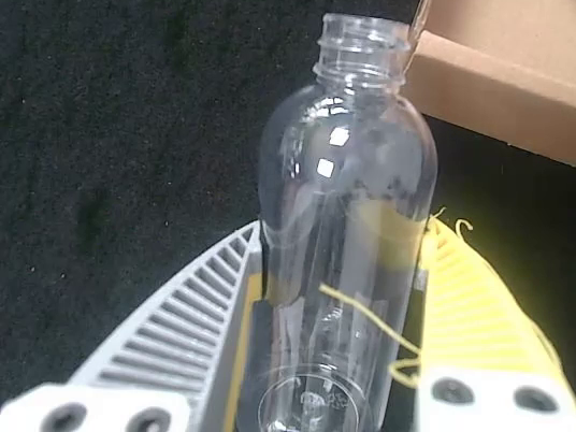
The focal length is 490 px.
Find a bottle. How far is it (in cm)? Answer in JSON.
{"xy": [347, 176], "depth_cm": 10.4}
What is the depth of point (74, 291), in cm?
17.8
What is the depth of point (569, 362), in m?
0.179
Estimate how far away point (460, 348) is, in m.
0.089
